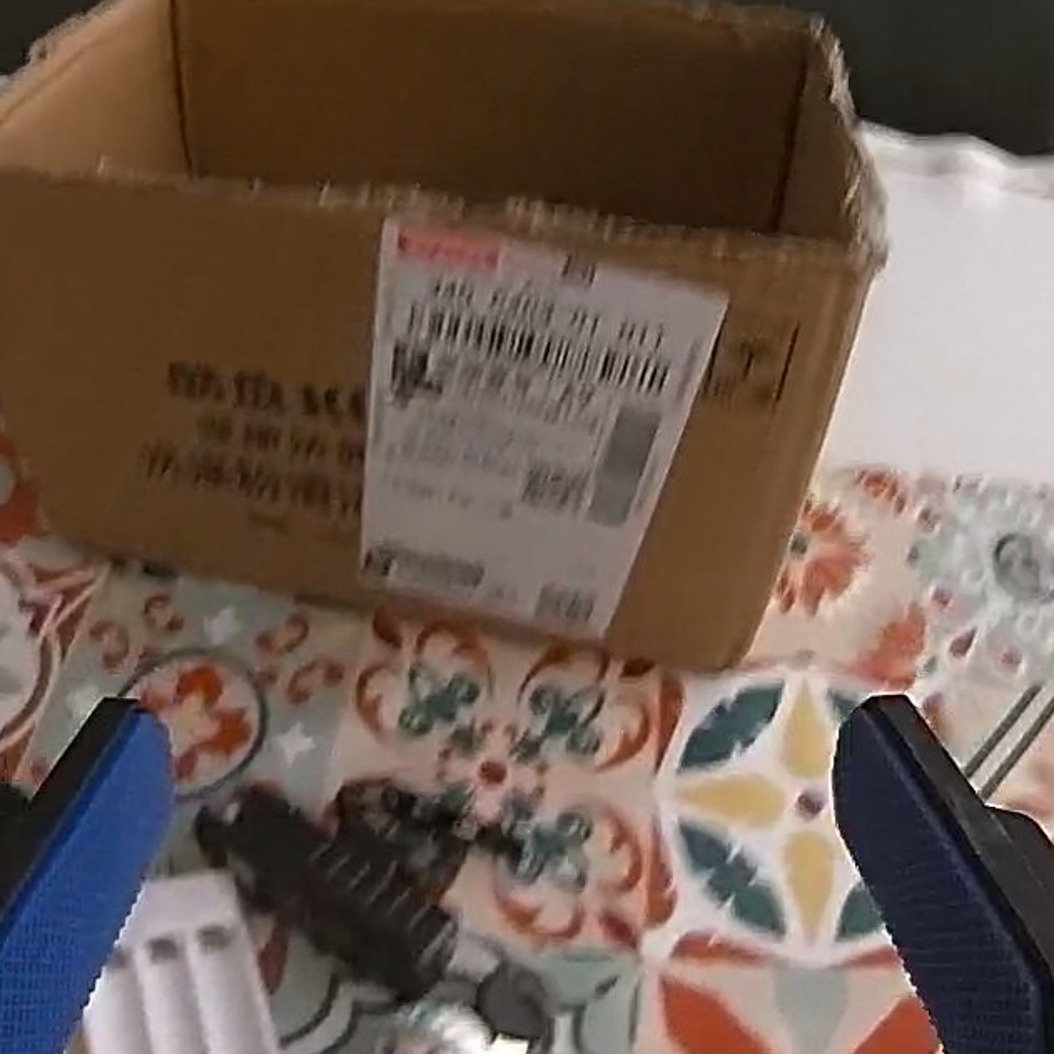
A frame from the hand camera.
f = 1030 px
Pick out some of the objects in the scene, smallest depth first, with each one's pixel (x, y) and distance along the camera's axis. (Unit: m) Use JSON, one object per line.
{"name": "black round object", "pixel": [511, 1001], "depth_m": 0.226}
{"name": "black plastic toy", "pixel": [348, 891], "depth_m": 0.229}
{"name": "black plastic toy", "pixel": [431, 837], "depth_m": 0.253}

